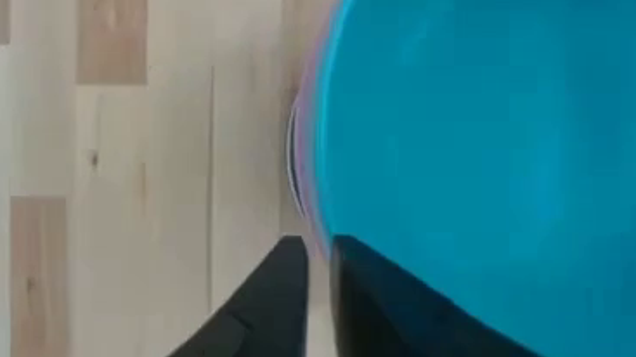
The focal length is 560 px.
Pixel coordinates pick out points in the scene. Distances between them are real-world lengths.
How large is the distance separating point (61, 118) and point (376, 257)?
0.316 meters

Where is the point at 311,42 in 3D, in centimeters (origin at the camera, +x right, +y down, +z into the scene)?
(-0.5, -8.9, 36.8)

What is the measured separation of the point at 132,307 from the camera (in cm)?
36.4

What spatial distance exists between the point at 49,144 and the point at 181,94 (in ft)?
0.304

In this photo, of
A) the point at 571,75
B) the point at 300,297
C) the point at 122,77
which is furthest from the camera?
the point at 122,77

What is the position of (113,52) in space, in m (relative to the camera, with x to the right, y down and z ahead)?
(-0.134, -0.082, 0.354)

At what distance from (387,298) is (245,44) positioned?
30.9 centimetres

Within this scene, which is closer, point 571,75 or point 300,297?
point 300,297

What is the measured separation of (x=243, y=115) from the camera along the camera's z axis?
36.6 cm

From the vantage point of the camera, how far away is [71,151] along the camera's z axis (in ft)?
1.162

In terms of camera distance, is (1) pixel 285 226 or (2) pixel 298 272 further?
(1) pixel 285 226

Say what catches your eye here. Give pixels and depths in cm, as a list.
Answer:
- bright blue bowl (555, 104): 18.2 cm

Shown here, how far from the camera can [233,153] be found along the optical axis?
0.366m

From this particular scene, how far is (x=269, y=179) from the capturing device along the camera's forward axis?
37.0 centimetres

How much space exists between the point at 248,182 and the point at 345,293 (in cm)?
28.6

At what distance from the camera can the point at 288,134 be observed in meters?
0.369

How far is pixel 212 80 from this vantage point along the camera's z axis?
1.188 ft

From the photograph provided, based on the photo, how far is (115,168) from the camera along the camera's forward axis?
35.8 cm
